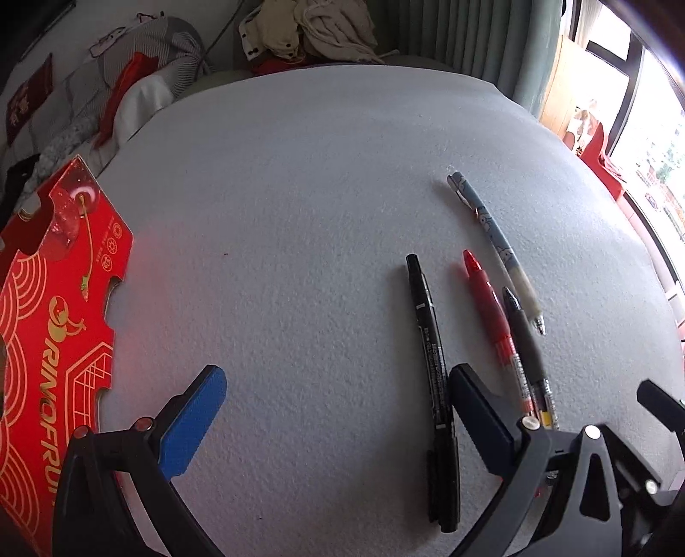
**Question:** Distance between the spot at pixel (545, 407) and the spot at pixel (451, 386) please
[centimeters] Reply in plain English.
**Answer:** 5.7 centimetres or so.

**Question:** How far away does the spot at pixel (139, 411) sit from the point where this was shot (centimeters)? Reply in plain English.
**Answer:** The spot at pixel (139, 411) sits about 10.2 centimetres away.

**Question:** If you stretched a string from the spot at pixel (293, 404) straight to the spot at pixel (348, 179), how long would it be (centimeters)? Reply in plain English.
**Answer:** They're about 15.2 centimetres apart.

**Question:** How far back from the lens is the spot at pixel (348, 179) (centimeters)? Reply in plain English.
**Answer:** About 17.9 centimetres from the camera.

**Question:** Need the closer of the spot at pixel (451, 386) and the spot at pixel (532, 252) to the camera. Reply in plain English.
**Answer:** The spot at pixel (451, 386) is closest.

**Question:** How far does the camera sit from the spot at pixel (522, 316) (centimeters)? Reply in plain English.
**Answer:** Roughly 11.6 centimetres.

